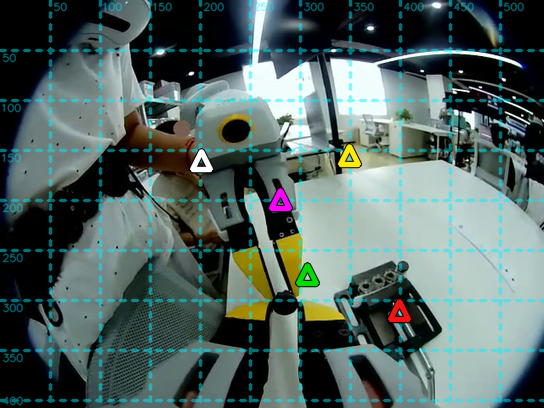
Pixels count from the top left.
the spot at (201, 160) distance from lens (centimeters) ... 13.7
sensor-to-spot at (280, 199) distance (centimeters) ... 15.4
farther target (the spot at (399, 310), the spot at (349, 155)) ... spot at (349, 155)
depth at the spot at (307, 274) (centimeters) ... 31.7
